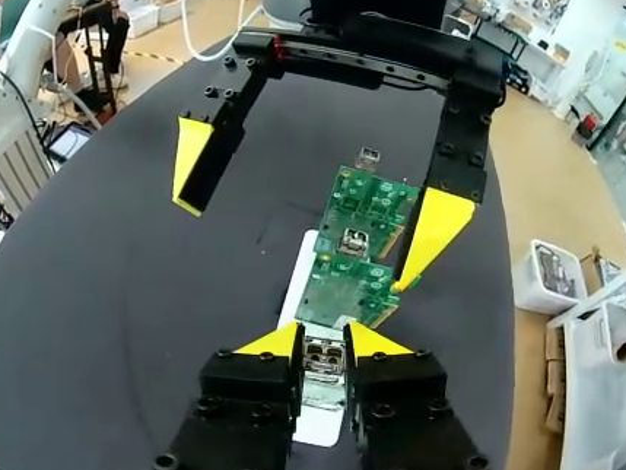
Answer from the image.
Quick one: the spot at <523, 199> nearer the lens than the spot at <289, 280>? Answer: no
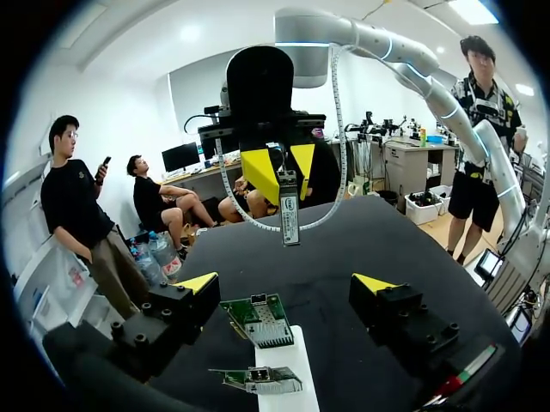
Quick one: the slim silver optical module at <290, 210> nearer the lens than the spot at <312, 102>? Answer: yes
